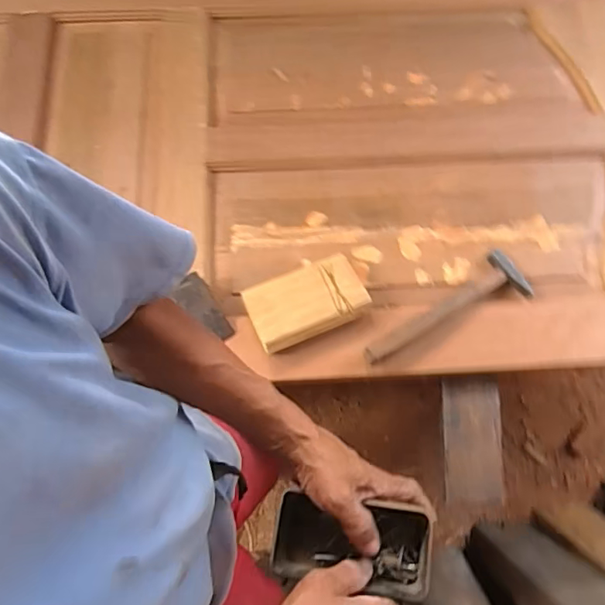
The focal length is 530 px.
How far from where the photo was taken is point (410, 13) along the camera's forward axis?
1.034m

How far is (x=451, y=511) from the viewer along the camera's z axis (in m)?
1.337

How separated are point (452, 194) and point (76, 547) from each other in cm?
77.0

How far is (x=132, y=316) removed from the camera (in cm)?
47.2

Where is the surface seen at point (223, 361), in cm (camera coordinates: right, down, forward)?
(-7.5, 5.6, 50.3)

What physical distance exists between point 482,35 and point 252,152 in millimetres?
515

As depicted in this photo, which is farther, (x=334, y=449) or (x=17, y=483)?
(x=334, y=449)

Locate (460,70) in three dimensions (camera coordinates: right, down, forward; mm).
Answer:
(289, -424, 967)

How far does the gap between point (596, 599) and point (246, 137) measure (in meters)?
1.050

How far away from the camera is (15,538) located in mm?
255

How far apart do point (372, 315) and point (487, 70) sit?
52.6 cm

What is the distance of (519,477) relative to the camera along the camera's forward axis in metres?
1.346

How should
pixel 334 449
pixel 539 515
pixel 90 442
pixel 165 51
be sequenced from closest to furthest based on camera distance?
pixel 90 442 → pixel 334 449 → pixel 165 51 → pixel 539 515

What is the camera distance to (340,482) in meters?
0.471

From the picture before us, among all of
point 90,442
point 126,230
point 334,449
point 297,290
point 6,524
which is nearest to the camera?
point 6,524

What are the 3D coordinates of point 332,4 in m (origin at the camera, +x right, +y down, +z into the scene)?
(0.057, -0.574, 1.017)

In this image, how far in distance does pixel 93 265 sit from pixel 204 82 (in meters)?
0.686

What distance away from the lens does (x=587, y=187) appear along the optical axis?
35.26 inches

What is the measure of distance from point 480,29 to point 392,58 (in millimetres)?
191

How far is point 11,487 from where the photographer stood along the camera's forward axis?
254mm

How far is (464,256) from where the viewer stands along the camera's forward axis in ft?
2.765

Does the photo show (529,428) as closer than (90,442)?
No

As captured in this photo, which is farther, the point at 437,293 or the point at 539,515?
the point at 539,515
